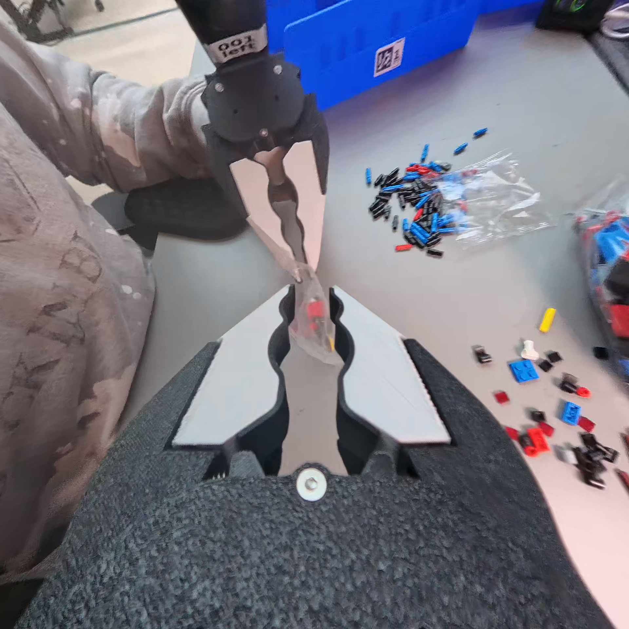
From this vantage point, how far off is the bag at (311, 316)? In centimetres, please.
22.3 centimetres
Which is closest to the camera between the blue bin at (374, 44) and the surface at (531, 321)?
The surface at (531, 321)
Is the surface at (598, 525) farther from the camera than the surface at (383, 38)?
No
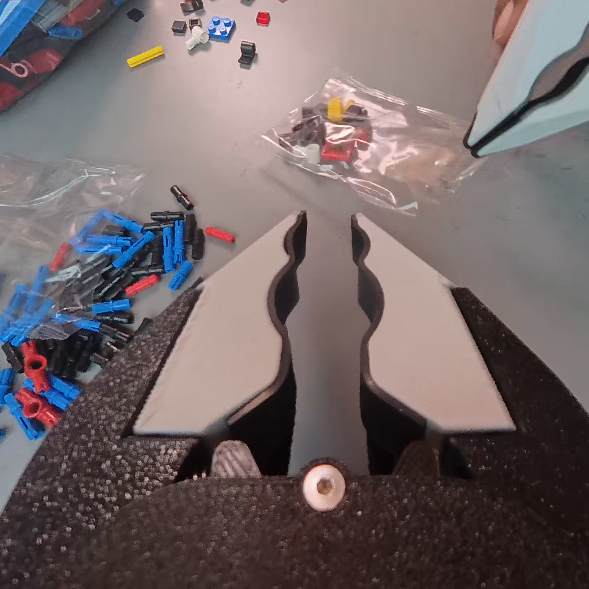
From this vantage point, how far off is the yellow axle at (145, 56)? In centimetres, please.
23.1 centimetres
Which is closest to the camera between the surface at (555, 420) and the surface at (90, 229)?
The surface at (555, 420)
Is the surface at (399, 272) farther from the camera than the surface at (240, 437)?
Yes
